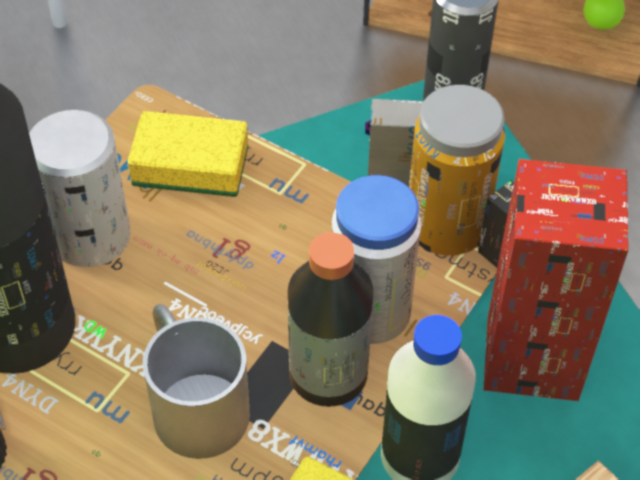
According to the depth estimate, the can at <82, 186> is 98 centimeters from the camera.
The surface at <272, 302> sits 104 centimeters from the camera.
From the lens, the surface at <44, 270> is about 93 centimeters away.
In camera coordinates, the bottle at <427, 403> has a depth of 86 centimeters.
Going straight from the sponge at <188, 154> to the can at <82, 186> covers 14 centimeters.
